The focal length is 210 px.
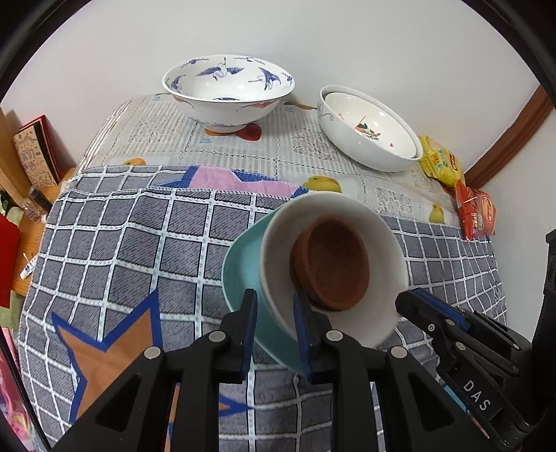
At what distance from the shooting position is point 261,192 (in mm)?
225

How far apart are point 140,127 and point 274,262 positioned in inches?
11.99

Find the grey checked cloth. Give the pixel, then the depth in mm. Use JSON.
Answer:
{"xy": [121, 243], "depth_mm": 160}

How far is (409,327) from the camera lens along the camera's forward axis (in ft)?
0.685

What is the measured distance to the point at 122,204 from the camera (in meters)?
0.187

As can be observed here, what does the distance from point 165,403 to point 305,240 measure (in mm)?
120

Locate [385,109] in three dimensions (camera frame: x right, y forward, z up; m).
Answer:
(0.220, 0.323, 0.263)

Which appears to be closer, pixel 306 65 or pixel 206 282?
pixel 206 282

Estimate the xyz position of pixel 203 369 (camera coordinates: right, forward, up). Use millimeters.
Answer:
(-23, 58, -41)

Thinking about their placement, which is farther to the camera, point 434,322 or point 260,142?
point 260,142

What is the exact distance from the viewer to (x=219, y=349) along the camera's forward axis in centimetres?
7.0

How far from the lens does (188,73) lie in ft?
0.763

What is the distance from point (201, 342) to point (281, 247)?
0.089m

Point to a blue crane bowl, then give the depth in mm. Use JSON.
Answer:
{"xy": [229, 94], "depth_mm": 289}

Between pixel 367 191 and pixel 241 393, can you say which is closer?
pixel 241 393

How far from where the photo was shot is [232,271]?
0.515ft

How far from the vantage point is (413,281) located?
0.240 meters

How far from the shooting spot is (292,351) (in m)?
0.138

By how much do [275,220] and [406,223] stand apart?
24.3 centimetres
